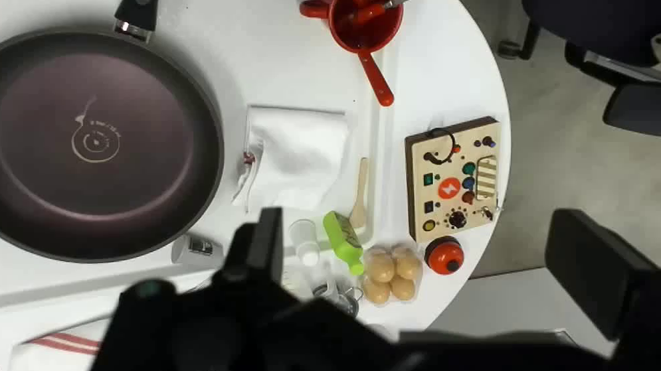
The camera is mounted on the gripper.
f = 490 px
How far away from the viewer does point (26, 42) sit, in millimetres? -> approximately 510 millimetres
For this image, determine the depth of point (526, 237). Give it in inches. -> approximately 82.1 inches
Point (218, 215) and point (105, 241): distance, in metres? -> approximately 0.158 metres
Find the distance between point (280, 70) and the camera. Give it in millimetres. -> approximately 643 millimetres
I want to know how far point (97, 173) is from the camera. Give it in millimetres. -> approximately 641 millimetres
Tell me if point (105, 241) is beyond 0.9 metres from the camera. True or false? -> false
